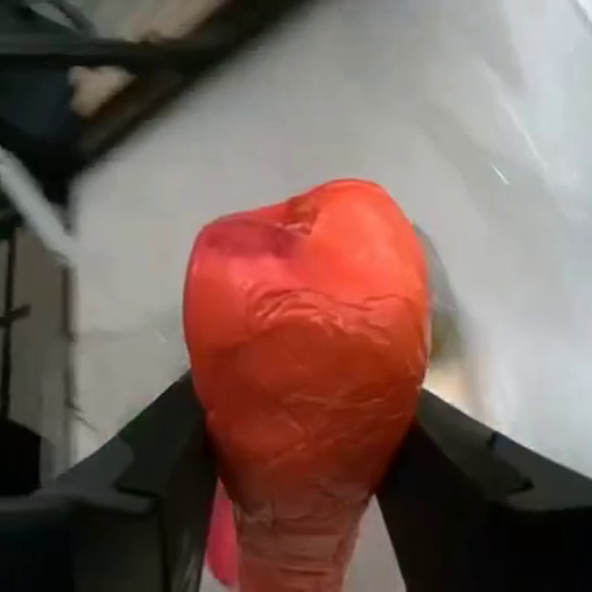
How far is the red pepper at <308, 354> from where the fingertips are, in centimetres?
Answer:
3.9cm.
